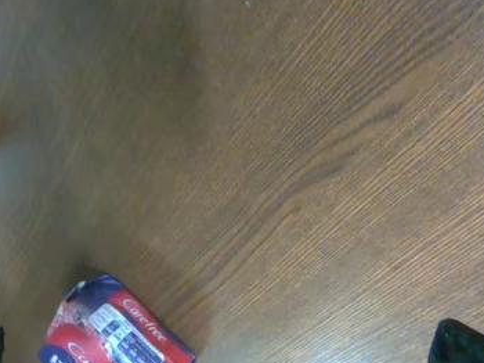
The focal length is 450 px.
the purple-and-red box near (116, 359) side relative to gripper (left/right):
left
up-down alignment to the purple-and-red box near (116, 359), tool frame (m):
0.230 down
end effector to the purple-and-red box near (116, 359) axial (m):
0.210
